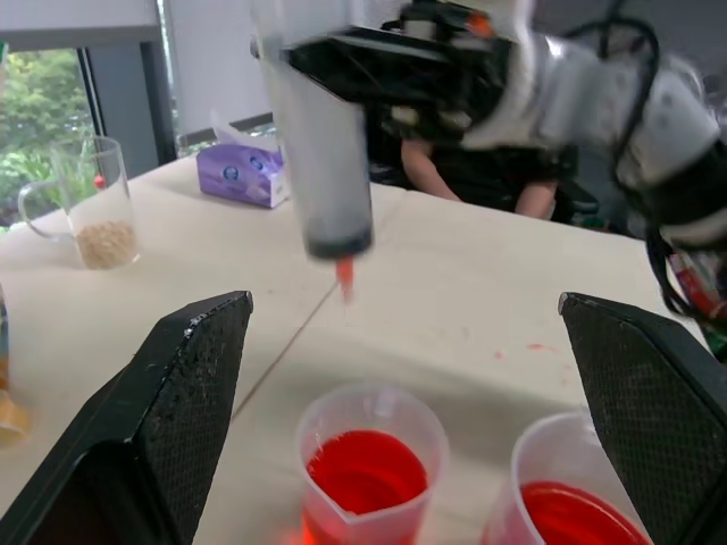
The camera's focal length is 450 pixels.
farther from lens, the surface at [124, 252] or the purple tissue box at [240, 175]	The purple tissue box at [240, 175].
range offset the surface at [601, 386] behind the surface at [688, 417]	0.9 inches.
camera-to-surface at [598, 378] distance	3.4 inches.
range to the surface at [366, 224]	9.4 inches.
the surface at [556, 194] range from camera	40.7 inches.
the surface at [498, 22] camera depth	8.3 inches.
